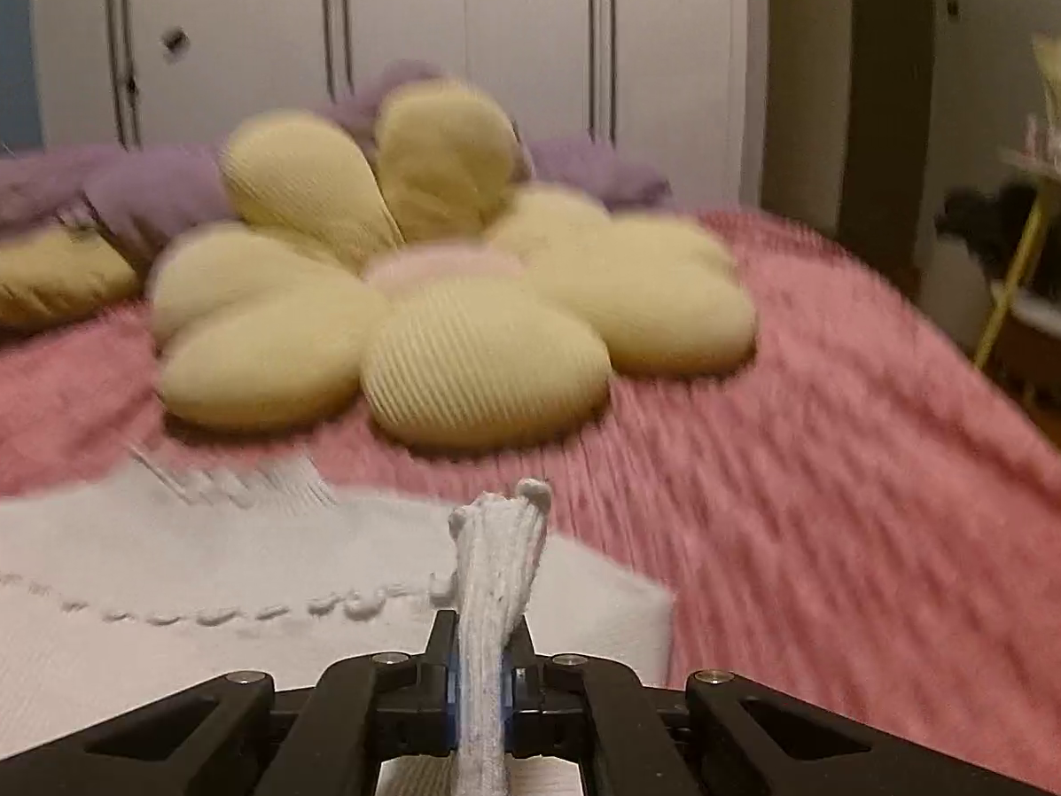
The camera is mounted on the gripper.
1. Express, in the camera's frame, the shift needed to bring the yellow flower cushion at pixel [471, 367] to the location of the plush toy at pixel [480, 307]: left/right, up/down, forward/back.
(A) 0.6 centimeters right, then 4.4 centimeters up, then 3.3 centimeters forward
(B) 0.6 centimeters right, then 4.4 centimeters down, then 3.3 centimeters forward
A
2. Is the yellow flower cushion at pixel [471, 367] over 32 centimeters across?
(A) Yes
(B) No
B
